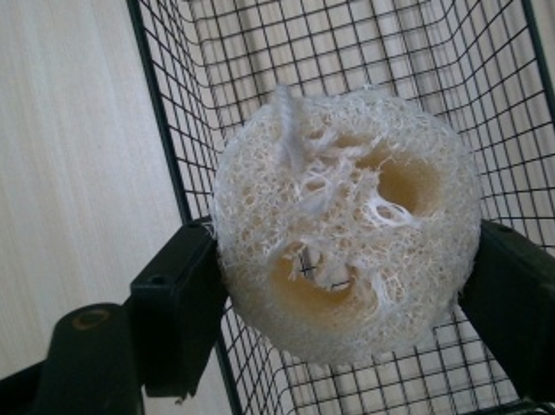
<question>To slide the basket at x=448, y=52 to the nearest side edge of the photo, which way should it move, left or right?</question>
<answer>Right</answer>
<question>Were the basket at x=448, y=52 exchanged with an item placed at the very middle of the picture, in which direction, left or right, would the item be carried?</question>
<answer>Right</answer>
